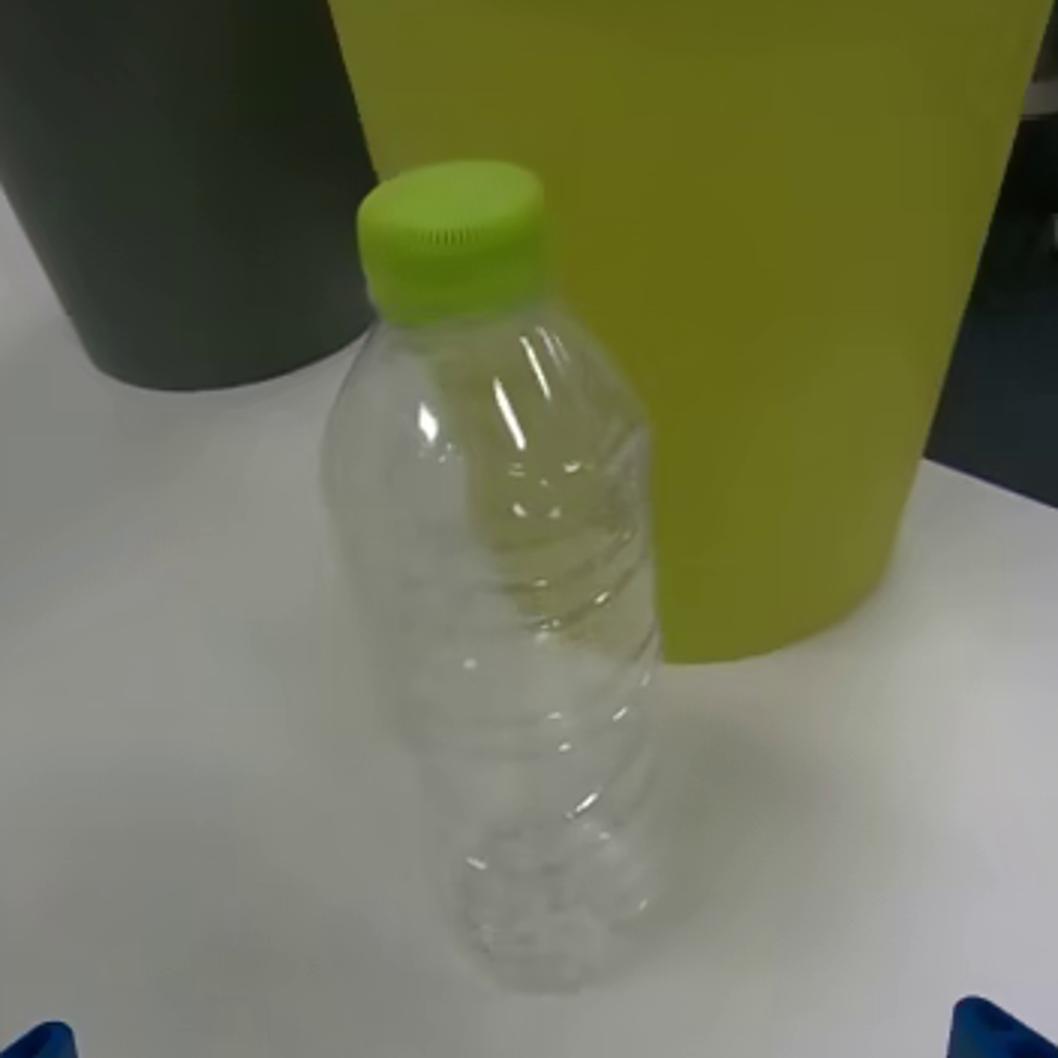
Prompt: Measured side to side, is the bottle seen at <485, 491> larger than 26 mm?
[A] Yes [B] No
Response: [A] Yes

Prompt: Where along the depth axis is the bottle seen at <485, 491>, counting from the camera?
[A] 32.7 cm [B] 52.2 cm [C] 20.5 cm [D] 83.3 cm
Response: [C] 20.5 cm

